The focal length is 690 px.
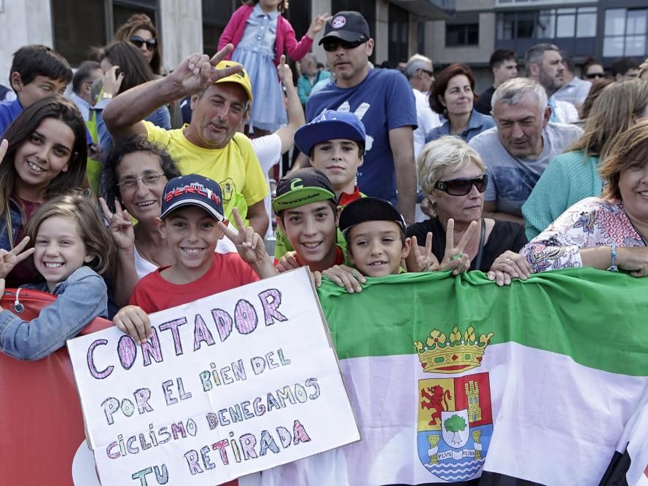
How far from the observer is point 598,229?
9.98 feet

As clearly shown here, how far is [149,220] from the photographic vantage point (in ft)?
10.8

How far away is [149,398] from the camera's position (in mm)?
2596

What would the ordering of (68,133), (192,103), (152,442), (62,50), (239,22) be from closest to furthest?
(152,442) → (68,133) → (192,103) → (239,22) → (62,50)

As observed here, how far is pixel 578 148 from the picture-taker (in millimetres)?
3795

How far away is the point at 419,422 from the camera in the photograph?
2.78m

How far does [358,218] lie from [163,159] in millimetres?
1056

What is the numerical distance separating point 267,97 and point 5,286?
4.41m

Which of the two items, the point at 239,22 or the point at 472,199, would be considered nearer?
the point at 472,199

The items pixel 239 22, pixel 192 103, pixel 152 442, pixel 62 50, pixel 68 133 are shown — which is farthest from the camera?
pixel 62 50

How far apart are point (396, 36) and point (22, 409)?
97.8 feet

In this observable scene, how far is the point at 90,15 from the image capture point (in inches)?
408

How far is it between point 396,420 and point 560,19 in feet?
167

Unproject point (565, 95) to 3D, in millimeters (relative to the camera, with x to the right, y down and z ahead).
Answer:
(2908, -1778, 8273)

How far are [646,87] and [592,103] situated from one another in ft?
2.17

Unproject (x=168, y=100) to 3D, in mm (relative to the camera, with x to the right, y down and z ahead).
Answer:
(-783, -721, 3457)

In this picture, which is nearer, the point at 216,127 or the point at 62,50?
the point at 216,127

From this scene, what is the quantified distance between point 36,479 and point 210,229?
118cm

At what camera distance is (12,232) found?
296cm

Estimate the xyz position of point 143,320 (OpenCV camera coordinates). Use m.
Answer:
(-0.69, 0.30, 2.60)

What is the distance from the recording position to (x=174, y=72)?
3.34m

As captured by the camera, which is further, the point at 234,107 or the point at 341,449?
the point at 234,107

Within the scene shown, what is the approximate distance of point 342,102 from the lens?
4630 millimetres
